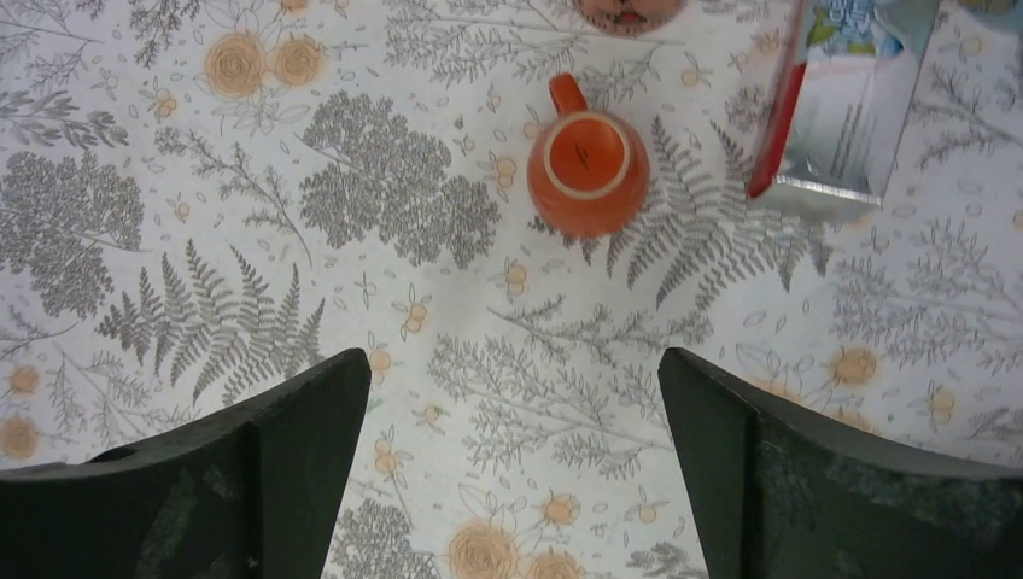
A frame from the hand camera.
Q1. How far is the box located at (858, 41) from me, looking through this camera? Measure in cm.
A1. 22.5 centimetres

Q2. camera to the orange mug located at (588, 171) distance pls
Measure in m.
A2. 0.233 metres

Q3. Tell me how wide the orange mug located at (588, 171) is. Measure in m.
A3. 0.057 metres

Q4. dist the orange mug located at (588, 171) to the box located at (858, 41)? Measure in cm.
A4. 13.0 centimetres

